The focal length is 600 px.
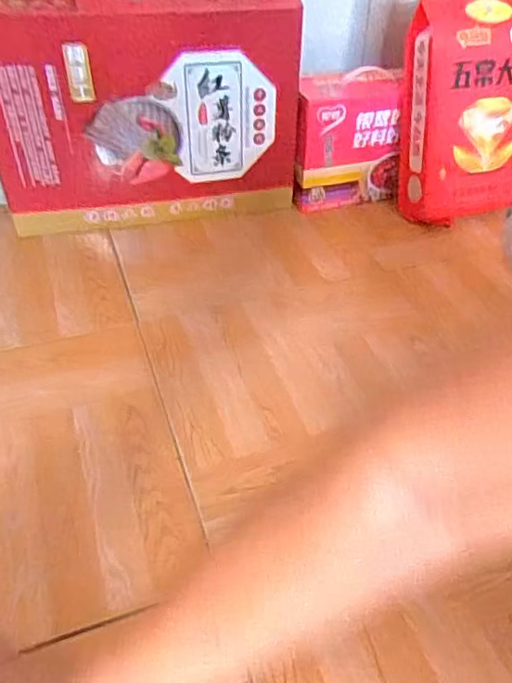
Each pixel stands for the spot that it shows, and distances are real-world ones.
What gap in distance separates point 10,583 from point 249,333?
1.346ft

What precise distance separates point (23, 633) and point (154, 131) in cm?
68.4

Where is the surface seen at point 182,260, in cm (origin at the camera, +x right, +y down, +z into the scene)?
(-11.4, -12.8, 94.9)

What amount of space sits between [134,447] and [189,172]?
0.481 meters

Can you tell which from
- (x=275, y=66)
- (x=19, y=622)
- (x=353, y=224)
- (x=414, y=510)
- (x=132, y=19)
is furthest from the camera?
(x=353, y=224)

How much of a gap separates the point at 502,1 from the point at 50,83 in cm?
68.2

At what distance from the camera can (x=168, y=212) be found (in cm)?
100.5

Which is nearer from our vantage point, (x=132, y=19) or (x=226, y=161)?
(x=132, y=19)

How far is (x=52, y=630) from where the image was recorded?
1.816 ft

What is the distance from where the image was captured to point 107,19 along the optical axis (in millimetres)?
798

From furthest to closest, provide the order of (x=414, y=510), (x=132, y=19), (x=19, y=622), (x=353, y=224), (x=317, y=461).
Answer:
(x=353, y=224), (x=132, y=19), (x=317, y=461), (x=19, y=622), (x=414, y=510)

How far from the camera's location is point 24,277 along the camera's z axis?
3.055 ft

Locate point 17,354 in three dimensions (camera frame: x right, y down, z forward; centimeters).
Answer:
(-30.4, 1.6, 79.1)

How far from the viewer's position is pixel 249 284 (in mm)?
914

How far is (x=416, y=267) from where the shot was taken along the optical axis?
3.092ft

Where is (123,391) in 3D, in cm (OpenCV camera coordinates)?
(-16.1, 6.1, 75.2)

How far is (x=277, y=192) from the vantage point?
102.4cm

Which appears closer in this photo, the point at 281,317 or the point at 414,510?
the point at 414,510

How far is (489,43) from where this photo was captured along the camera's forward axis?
2.941ft

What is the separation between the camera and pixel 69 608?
566 millimetres

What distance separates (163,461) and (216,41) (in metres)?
0.582

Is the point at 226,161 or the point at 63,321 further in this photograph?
the point at 226,161

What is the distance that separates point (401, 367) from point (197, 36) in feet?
1.751
